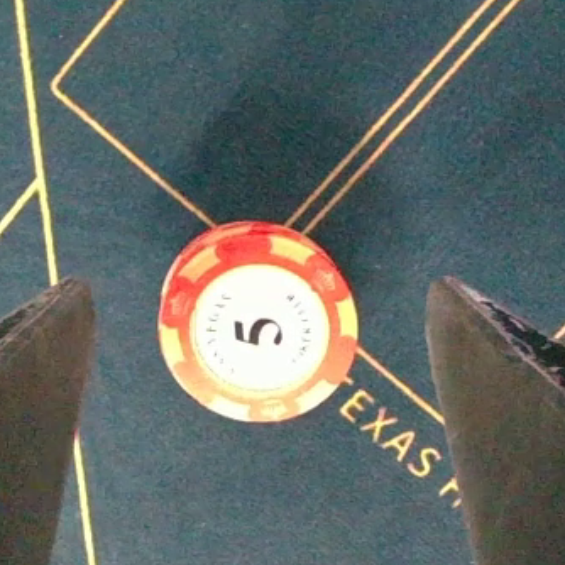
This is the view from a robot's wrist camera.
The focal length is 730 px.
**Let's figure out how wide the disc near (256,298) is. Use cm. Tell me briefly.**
The physical width of the disc near (256,298) comes out to 3.9 cm.

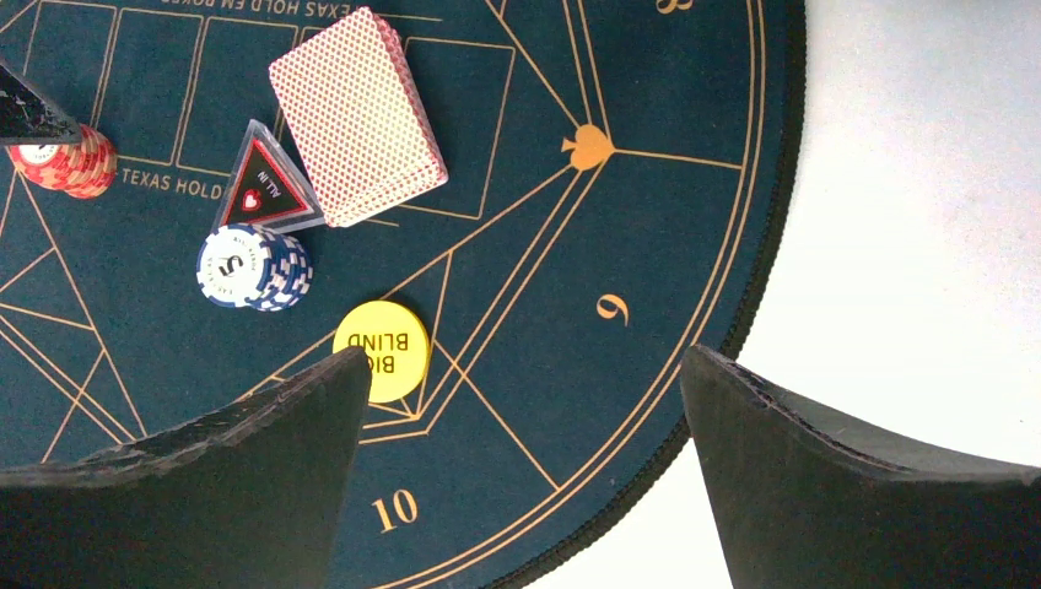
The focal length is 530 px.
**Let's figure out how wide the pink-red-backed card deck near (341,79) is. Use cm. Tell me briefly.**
The physical width of the pink-red-backed card deck near (341,79) comes out to 6.8 cm.

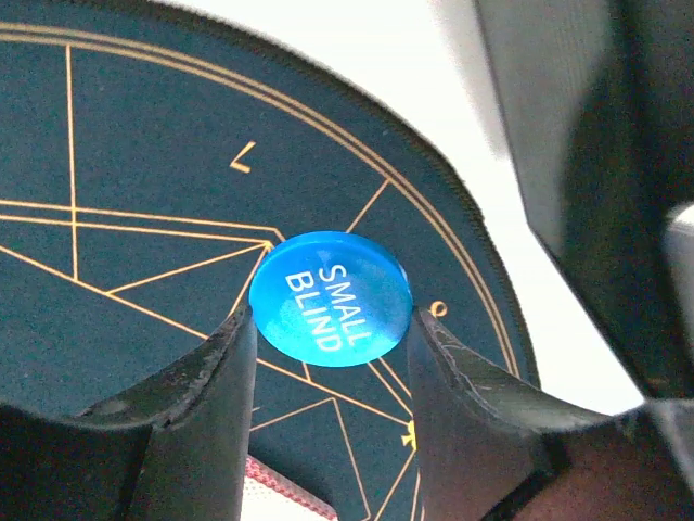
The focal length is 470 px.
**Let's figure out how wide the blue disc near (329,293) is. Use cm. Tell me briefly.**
The physical width of the blue disc near (329,293) comes out to 4.9 cm.

